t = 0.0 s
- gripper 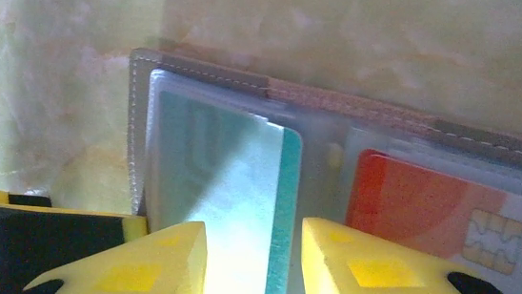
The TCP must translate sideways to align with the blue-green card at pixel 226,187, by 0.8cm to the left.
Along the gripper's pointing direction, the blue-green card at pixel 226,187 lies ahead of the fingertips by 2.4cm.
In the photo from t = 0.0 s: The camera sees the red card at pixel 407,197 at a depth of 8.2cm.
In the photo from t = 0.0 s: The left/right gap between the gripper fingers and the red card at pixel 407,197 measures 3.4cm to the right.
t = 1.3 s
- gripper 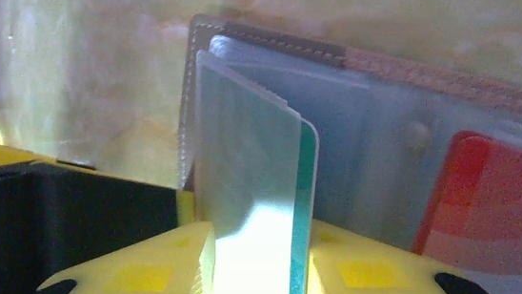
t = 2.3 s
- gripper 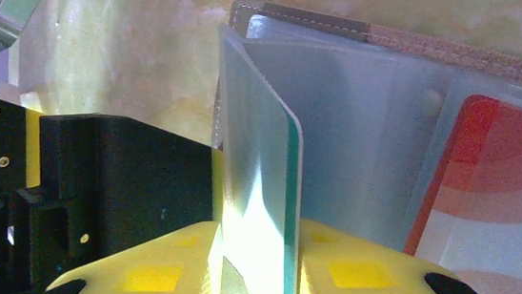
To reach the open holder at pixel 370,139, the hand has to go right.
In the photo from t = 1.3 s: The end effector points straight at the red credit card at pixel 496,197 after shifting 4.7cm to the right and 2.3cm up.
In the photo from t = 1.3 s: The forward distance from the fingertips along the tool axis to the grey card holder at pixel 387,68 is 1.5cm.
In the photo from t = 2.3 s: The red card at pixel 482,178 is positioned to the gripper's right.
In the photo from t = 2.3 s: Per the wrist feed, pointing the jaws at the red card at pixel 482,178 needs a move up.
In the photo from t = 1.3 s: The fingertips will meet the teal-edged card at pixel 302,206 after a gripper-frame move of 1.0cm to the right, 1.7cm up and 0.8cm back.
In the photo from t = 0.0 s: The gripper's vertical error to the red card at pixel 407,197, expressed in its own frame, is 1.6cm up.
